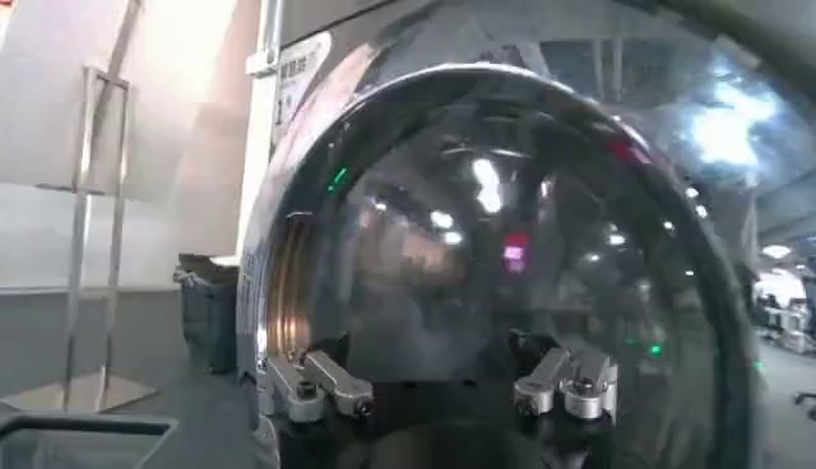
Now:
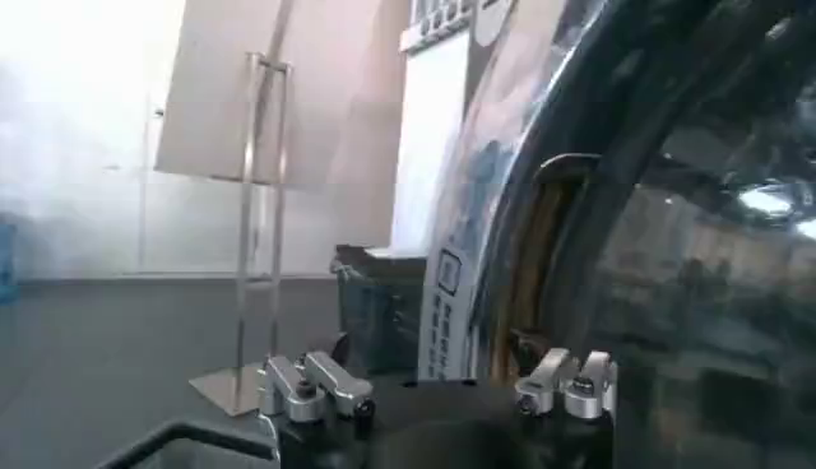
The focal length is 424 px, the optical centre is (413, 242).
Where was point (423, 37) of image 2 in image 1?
[268, 66]
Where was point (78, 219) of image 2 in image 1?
out of view
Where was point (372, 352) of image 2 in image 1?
[218, 353]
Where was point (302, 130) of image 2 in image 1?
[144, 144]
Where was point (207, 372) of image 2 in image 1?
[28, 388]
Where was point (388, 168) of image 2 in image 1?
[236, 178]
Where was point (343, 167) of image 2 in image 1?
[187, 175]
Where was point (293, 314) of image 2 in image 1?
[130, 326]
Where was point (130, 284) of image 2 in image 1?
out of view
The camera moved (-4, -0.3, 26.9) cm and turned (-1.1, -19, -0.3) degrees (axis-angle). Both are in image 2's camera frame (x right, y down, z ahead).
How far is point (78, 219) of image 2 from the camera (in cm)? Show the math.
Match in image 1: out of view, so can't triangulate
Depth ≈ 251.6 cm
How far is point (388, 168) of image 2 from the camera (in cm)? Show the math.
Match in image 1: (236, 178)
Lens distortion: small
With the camera's turn undone = (236, 178) rotated by (1.1, 19, 0.3) degrees = (386, 174)
Parallax in y = 174 − 168 = 6 px, too small to triangulate
Depth ≈ 335.4 cm
